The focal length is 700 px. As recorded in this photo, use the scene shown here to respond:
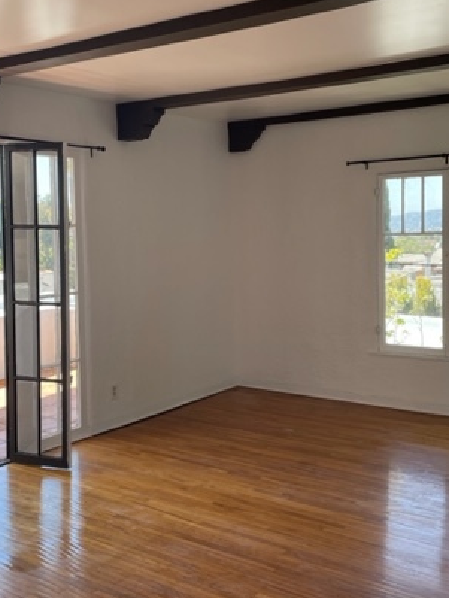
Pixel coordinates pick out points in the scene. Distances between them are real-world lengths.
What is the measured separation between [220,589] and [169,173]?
151 inches

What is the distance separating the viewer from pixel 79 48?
3652 millimetres

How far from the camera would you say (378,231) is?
6200mm

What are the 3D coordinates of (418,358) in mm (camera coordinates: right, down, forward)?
(1658, 507, 6091)

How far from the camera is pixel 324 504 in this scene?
4114mm

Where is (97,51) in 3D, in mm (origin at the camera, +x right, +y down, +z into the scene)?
(-669, -1307, 3618)

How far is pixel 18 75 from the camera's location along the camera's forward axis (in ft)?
14.3

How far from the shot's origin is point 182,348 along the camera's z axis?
21.0 ft

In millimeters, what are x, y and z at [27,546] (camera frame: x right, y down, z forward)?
(-1005, 1261, 3575)

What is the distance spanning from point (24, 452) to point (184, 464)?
1.14 m

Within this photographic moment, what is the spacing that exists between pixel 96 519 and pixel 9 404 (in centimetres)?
139

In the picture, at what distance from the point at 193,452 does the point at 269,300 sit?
2.19 metres

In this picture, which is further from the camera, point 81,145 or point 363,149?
point 363,149

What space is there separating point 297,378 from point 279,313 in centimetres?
64

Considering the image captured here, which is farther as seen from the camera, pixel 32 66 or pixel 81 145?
pixel 81 145

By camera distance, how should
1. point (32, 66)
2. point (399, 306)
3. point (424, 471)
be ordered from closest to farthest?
point (32, 66) < point (424, 471) < point (399, 306)

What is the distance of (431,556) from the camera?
11.4ft

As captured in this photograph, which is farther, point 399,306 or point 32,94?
point 399,306

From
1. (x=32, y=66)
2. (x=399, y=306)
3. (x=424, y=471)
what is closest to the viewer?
(x=32, y=66)

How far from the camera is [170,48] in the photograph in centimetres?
389

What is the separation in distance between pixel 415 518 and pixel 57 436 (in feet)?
8.50

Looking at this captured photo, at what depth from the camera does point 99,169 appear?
5.41m

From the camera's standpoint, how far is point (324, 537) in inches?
145
